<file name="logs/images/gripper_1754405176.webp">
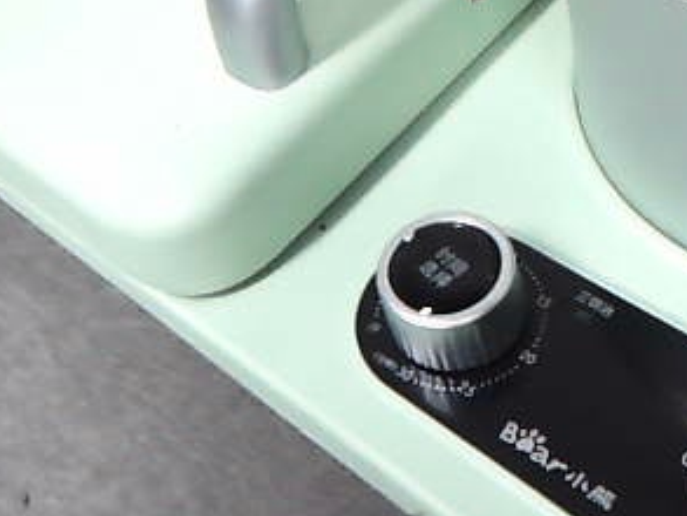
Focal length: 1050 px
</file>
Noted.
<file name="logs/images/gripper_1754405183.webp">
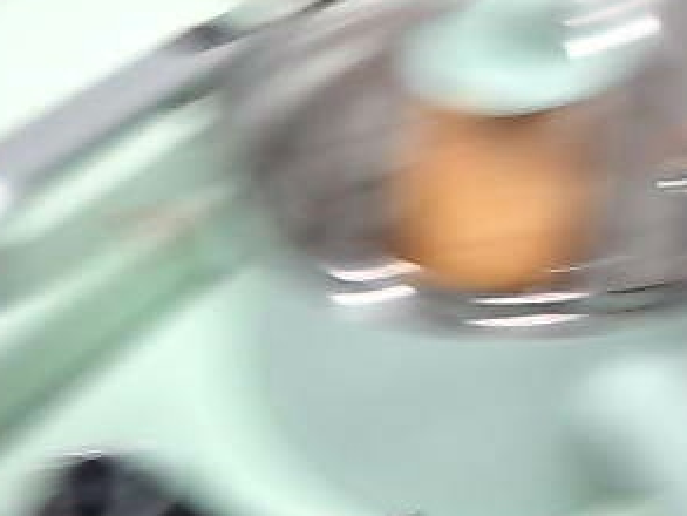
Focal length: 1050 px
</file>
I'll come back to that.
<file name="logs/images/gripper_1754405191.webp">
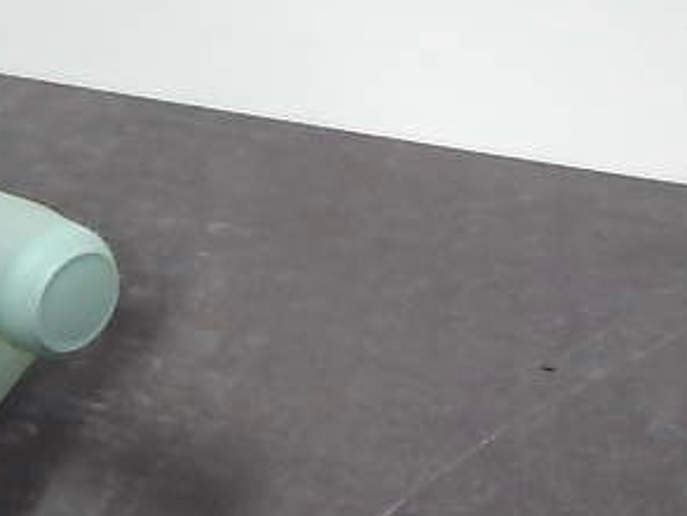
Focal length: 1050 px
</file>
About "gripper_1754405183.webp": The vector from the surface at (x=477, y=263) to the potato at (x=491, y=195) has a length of 0.020 m.
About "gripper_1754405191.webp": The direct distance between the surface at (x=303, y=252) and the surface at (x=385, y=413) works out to 0.150 m.
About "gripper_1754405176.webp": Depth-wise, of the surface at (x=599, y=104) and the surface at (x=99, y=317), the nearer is the surface at (x=599, y=104).
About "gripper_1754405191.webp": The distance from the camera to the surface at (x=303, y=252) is 0.545 m.
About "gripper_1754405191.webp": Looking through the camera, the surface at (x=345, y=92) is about 0.729 m away.
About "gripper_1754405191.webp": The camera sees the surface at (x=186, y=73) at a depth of 0.741 m.
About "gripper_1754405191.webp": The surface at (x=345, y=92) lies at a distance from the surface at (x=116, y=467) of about 0.419 m.
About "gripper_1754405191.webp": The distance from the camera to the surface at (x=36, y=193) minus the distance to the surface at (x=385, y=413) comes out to 0.152 m.
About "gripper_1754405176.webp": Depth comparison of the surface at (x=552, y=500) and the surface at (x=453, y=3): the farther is the surface at (x=453, y=3).
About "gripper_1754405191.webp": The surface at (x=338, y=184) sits 0.642 m from the camera.
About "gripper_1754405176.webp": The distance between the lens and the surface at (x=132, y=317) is 0.359 m.
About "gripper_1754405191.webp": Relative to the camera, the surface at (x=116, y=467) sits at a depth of 0.362 m.
